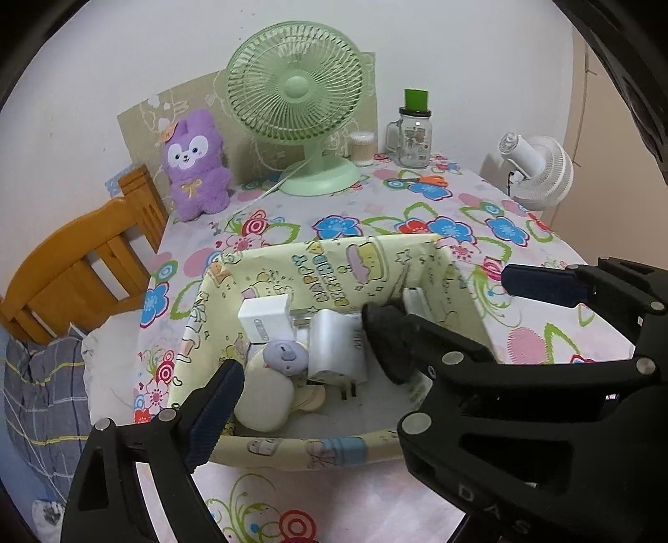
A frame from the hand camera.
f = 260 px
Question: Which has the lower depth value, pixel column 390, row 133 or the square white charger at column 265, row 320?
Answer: the square white charger at column 265, row 320

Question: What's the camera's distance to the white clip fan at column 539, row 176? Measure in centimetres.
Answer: 56.8 centimetres

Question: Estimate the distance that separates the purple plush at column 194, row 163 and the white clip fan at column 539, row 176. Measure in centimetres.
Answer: 94.3 centimetres

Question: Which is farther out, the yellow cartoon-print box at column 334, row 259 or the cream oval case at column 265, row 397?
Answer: the yellow cartoon-print box

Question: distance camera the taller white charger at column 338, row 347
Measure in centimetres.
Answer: 19.9 centimetres

